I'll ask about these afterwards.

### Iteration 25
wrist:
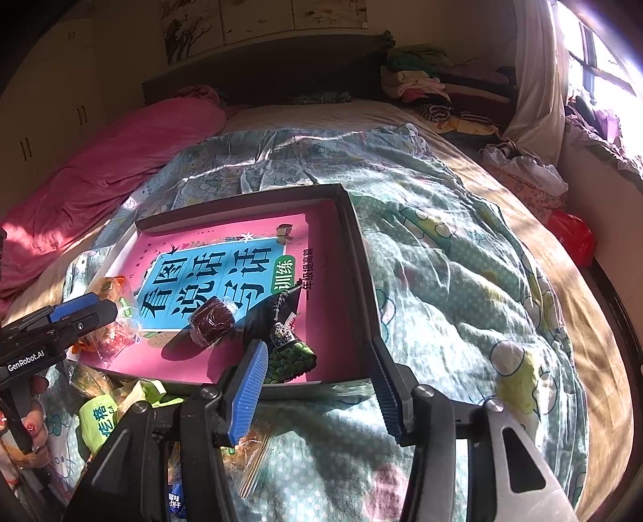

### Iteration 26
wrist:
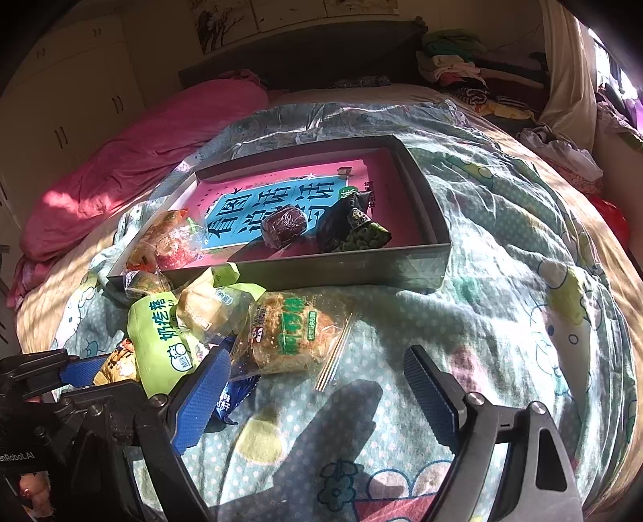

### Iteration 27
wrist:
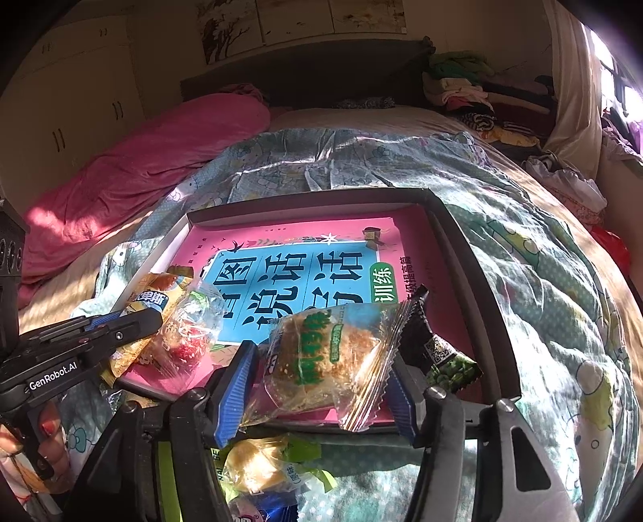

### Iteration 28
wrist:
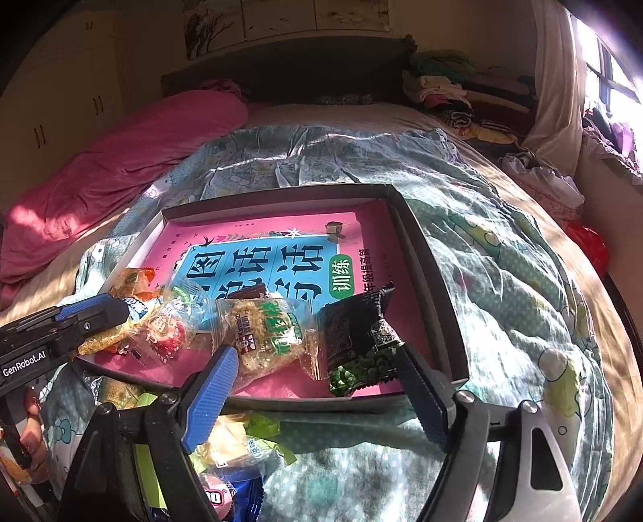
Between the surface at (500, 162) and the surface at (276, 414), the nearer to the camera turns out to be the surface at (276, 414).
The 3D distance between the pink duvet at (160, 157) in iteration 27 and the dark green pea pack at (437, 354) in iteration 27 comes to 74.6 centimeters.
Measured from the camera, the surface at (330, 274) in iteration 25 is 21.1 centimeters away.
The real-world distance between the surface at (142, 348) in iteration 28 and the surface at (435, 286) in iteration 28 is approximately 21.6 centimeters.
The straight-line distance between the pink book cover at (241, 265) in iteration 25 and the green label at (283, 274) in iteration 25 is 4.7 centimeters.
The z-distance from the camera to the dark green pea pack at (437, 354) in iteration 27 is 10.7 centimeters.
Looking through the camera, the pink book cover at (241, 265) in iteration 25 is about 23.1 centimeters away.
